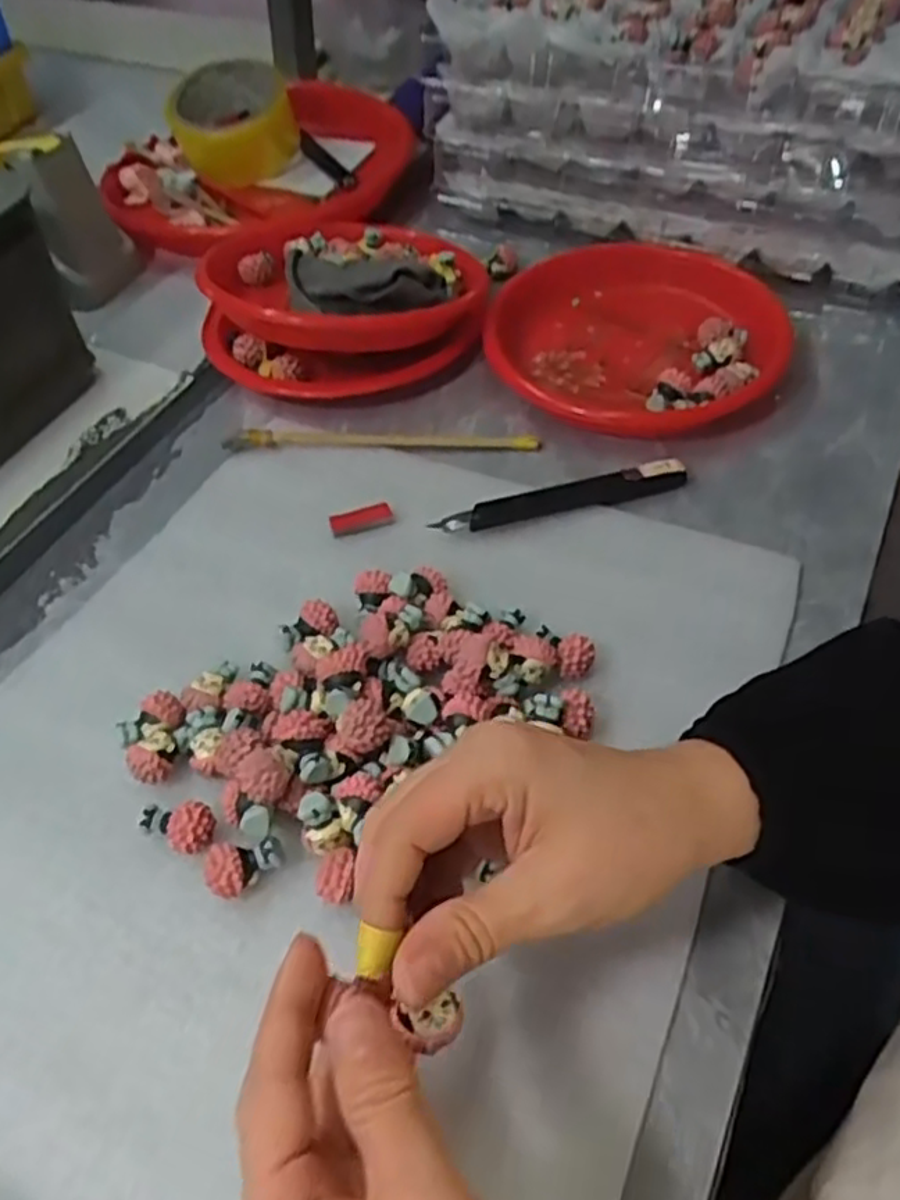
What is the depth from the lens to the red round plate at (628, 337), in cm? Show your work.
Edges: (484, 325), (792, 355)
Physical span parallel to the image plane ≈ 19.2 cm
Span in pixels = √((792 - 484)² + (355 - 325)²) = 309 px
Focal length ≈ 850 px
Depth = focal length × physical span / span in pixels = 850 × 19.2 / 309 = 52.8 cm
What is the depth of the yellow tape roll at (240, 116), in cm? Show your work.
Edges: (168, 123), (297, 123)
Physical span parallel to the image plane ≈ 10.6 cm
Span in pixels = 297 - 168 = 129 px
Depth = focal length × physical span / span in pixels = 850 × 10.6 / 129 = 69.8 cm
